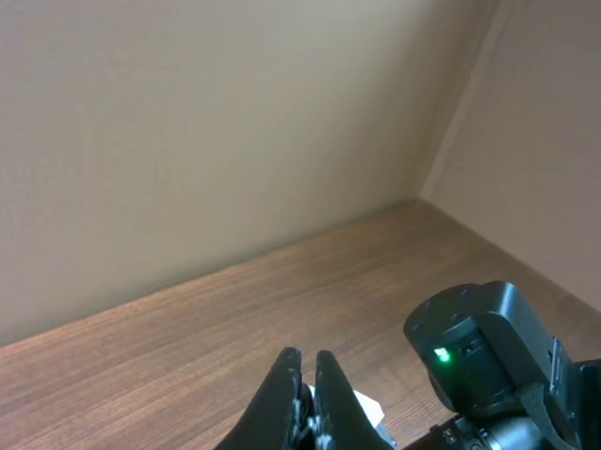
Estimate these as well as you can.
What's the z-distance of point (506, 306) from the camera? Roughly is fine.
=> 21cm
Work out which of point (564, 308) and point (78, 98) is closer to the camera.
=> point (78, 98)
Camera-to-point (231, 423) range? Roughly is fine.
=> 48cm
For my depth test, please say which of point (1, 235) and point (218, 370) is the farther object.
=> point (218, 370)
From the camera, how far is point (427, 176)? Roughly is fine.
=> 101cm
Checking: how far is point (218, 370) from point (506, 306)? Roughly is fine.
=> 41cm
